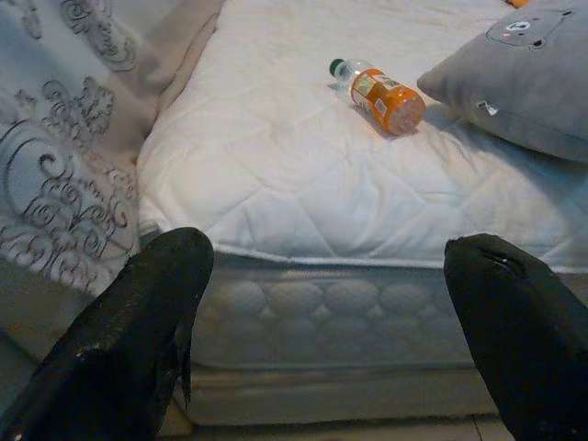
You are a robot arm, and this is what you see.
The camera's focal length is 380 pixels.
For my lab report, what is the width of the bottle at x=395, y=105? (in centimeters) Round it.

The true width of the bottle at x=395, y=105 is 5 cm.

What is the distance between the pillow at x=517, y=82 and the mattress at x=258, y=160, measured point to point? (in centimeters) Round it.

The mattress at x=258, y=160 lies at a distance from the pillow at x=517, y=82 of about 30 cm.

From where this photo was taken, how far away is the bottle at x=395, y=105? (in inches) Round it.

From the lens, the bottle at x=395, y=105 is about 18 in away.

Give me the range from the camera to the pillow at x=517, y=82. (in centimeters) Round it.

The depth of the pillow at x=517, y=82 is 40 cm.

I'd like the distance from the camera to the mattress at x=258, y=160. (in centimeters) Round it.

The range from the camera to the mattress at x=258, y=160 is 46 cm.

